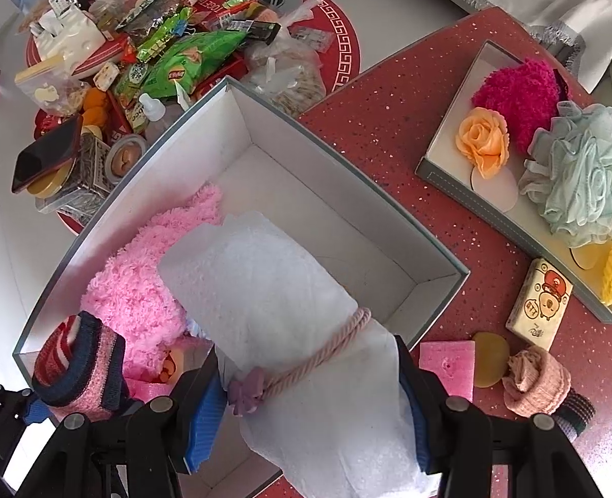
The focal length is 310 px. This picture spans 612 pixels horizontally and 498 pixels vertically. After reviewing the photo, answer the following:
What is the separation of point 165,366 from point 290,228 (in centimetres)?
16.0

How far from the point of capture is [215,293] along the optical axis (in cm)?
9.6

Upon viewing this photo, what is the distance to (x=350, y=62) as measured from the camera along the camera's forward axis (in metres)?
0.525

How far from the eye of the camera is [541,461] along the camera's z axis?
0.148ft

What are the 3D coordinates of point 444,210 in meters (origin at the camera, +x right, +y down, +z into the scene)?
(0.127, -0.037, 0.269)

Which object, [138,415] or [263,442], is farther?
[263,442]

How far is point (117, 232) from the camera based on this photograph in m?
0.212

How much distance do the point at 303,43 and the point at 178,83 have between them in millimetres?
251

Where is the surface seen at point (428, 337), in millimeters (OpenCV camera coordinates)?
(107, 76, 250)

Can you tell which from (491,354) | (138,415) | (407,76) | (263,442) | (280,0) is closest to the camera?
(138,415)

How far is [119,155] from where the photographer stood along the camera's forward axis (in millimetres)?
415

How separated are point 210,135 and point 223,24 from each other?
444mm

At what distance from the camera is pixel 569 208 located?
0.187 metres

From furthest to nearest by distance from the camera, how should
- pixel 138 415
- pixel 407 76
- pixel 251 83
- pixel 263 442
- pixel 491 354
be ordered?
pixel 251 83 → pixel 407 76 → pixel 491 354 → pixel 263 442 → pixel 138 415

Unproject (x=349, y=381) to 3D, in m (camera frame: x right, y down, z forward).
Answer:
(0.013, 0.039, 0.087)

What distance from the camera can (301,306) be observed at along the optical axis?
96 mm

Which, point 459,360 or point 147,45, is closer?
point 459,360

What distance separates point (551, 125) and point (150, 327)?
1.212 feet

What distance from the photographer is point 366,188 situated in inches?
7.19

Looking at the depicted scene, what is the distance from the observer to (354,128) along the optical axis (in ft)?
0.948

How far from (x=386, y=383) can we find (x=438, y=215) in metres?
0.218

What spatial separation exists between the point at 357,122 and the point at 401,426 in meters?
0.276

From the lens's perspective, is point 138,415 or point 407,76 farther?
point 407,76
